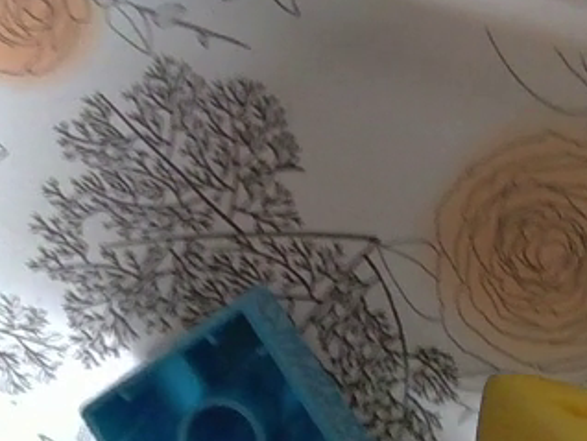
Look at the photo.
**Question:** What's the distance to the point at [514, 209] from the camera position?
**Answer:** 12.5 cm.

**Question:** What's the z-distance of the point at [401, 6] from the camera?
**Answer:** 12.5 cm.

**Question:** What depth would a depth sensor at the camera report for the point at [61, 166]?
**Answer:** 13.3 cm.

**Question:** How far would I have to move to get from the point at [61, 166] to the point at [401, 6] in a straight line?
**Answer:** 6.9 cm.

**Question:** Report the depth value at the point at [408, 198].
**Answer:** 12.7 cm.

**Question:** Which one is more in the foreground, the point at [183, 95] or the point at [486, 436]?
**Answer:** The point at [486, 436].

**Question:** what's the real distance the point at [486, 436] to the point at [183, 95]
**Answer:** 7.4 cm.

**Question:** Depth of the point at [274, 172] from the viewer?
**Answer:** 12.9 cm.

